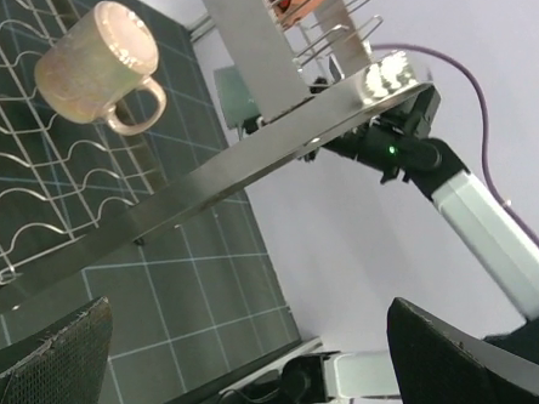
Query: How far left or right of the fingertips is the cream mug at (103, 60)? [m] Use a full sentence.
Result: In the left-right direction, the cream mug at (103, 60) is displaced from the claw by 0.149 m left.
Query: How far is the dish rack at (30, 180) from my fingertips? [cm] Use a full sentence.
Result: Measured from the fingertips, the dish rack at (30, 180) is 41.6 cm away.
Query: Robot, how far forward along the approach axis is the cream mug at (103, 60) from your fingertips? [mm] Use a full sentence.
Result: Ignoring sideways offset, the cream mug at (103, 60) is ahead of the fingertips along the tool axis by 372 mm.
